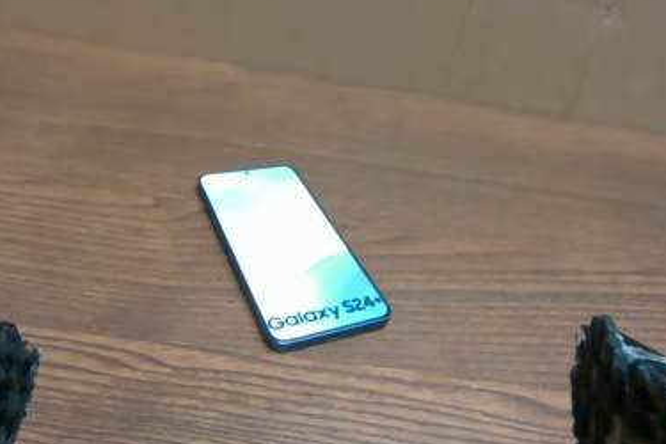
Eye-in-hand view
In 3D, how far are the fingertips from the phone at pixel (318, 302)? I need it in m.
0.238 metres
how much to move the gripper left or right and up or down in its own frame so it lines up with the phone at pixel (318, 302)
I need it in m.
right by 0.005 metres, down by 0.149 metres
